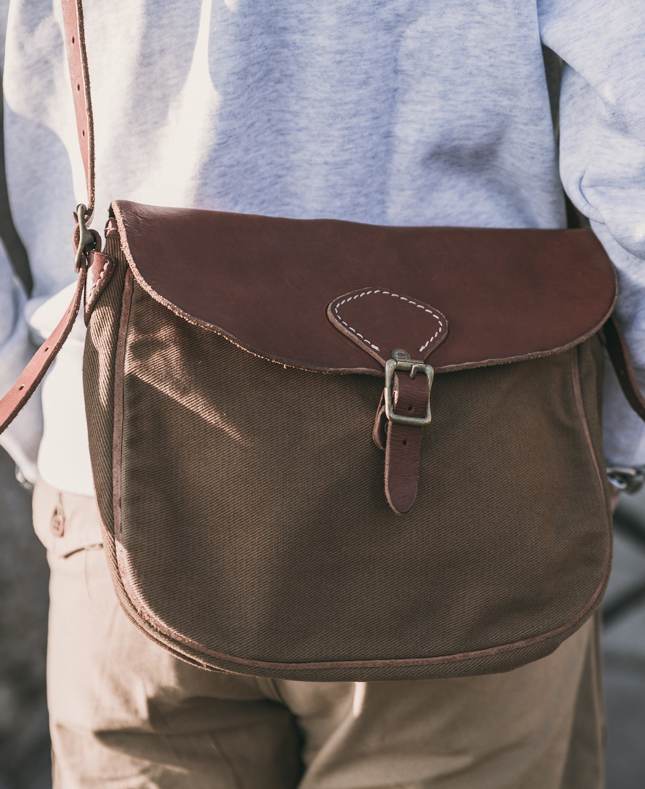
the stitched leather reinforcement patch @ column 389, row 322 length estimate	3.0 inches.
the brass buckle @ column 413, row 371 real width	1.1 inches.
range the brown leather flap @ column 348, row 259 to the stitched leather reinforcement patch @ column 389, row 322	2.0 inches.
